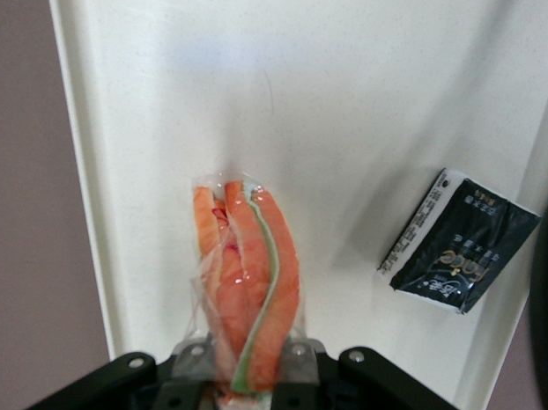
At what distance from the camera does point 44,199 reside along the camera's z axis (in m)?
0.184

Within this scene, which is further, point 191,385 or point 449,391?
point 449,391

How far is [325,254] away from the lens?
0.680 feet

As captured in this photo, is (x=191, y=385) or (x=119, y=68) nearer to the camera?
(x=191, y=385)

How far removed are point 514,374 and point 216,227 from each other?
261mm

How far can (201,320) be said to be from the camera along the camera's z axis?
12.8cm

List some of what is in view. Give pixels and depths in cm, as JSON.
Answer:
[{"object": "small black packet", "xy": [455, 255], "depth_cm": 18.0}, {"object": "sandwich", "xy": [246, 283], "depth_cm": 13.0}, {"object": "cream tray", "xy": [343, 124], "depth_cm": 18.0}]

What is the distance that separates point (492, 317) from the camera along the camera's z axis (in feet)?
0.770

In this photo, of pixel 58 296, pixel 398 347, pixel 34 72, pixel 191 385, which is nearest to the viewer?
pixel 191 385

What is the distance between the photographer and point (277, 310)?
0.124m

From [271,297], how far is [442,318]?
165mm

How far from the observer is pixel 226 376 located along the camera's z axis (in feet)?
0.363

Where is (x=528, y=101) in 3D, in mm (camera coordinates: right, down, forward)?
(139, -57, 183)

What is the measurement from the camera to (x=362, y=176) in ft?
0.627

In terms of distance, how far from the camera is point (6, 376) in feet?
0.737

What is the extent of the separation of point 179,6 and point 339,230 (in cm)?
14.3

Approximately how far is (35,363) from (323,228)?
0.685 ft

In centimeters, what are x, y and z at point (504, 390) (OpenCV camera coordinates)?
(18.0, 14.6, 26.2)
